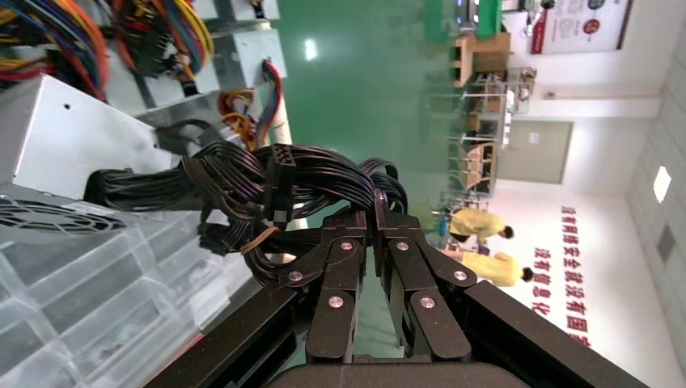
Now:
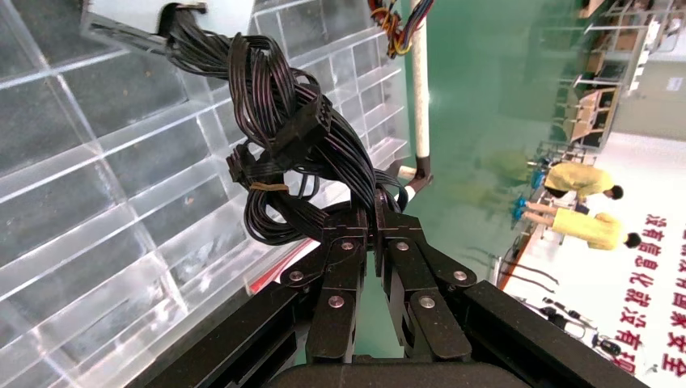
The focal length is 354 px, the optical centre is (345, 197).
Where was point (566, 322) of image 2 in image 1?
hidden
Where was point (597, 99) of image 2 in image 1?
[481, 152]
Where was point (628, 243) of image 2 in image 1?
[525, 278]
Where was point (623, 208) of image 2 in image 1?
[515, 246]
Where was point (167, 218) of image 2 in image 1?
out of view
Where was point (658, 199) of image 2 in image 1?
[540, 234]
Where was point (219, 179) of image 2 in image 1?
[27, 322]
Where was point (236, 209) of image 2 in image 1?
[59, 351]
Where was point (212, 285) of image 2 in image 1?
out of view
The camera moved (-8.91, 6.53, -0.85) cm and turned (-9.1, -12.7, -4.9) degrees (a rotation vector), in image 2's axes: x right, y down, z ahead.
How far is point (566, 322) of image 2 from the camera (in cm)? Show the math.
In image 1: hidden, so can't triangulate
Depth ≈ 454.1 cm
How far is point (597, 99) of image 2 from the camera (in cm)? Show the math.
In image 1: (481, 152)
Lens distortion: small
Corrected for the turn = (481, 152) rotated by (9.1, 12.7, 4.9) degrees = (595, 101)
Parallax in x = 595 - 597 = -2 px, too small to triangulate
Depth ≈ 650.4 cm
